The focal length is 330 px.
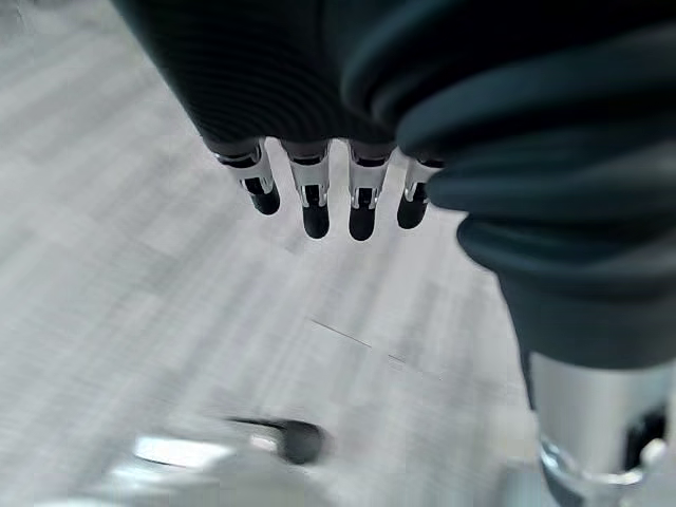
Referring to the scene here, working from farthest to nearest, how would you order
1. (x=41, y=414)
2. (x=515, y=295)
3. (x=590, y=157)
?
(x=41, y=414), (x=515, y=295), (x=590, y=157)

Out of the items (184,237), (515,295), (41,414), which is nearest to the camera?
(515,295)

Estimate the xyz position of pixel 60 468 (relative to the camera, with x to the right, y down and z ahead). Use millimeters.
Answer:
(-415, 286, 480)

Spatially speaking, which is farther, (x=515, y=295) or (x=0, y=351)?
(x=0, y=351)

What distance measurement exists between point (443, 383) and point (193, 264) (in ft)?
1.762

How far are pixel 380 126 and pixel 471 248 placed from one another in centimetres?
3.5

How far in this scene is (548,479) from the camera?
4.07 inches

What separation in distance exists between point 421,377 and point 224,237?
0.486 m

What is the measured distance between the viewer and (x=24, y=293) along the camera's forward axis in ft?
1.873

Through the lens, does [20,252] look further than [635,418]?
Yes

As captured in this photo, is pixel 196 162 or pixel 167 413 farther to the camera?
pixel 196 162

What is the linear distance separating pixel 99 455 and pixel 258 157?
23.16 inches

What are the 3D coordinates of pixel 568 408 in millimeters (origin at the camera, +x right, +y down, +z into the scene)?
(48, 29, 71)

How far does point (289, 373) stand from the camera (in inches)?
23.37

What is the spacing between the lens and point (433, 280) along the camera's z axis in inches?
29.00

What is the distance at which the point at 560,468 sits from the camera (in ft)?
0.306

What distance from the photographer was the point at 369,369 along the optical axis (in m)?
0.624

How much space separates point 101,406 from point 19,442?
0.374ft

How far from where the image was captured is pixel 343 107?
2.89 inches

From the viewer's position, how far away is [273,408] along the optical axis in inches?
22.22

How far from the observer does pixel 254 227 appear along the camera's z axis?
2.324 feet

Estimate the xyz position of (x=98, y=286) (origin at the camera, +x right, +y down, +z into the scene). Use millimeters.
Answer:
(-443, 25, 598)

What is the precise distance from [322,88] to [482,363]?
0.702 metres
